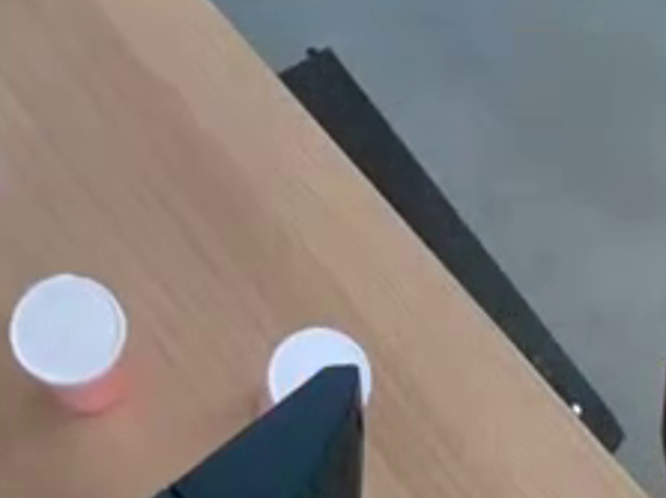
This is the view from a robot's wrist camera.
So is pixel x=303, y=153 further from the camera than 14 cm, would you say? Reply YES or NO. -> YES
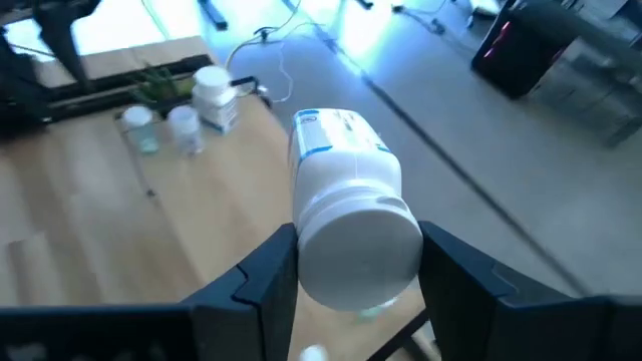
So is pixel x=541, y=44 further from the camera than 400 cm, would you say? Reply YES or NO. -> NO
